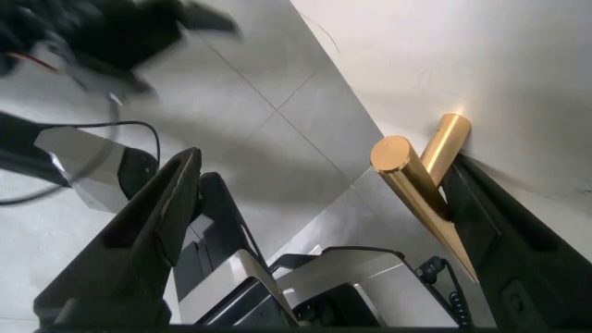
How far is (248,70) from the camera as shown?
26.65 inches

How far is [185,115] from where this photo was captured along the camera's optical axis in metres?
0.684

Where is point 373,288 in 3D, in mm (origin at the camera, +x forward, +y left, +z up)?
(684, -178, -276)

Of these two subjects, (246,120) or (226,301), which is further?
(246,120)

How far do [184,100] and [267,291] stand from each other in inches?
17.36

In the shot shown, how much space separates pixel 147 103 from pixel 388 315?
2.242ft

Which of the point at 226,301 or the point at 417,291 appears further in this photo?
the point at 417,291

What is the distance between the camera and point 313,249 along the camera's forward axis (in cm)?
96.6

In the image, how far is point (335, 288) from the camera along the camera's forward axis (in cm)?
72.7

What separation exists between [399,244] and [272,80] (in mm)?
515

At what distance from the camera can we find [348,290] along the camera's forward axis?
70.7cm

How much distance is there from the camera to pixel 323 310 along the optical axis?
0.718 m

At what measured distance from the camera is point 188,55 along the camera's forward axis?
0.618 m

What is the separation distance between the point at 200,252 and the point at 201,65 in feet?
1.249

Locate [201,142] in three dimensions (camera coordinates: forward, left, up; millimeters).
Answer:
(739, 226, 56)

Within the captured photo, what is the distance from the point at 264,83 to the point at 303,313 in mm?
558

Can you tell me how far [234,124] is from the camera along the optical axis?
736 millimetres

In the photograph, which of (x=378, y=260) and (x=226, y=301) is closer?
(x=226, y=301)

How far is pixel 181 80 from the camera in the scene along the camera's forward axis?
0.640 metres

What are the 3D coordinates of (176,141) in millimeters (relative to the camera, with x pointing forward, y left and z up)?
(710, 276, 58)

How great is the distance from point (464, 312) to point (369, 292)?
7.46 inches
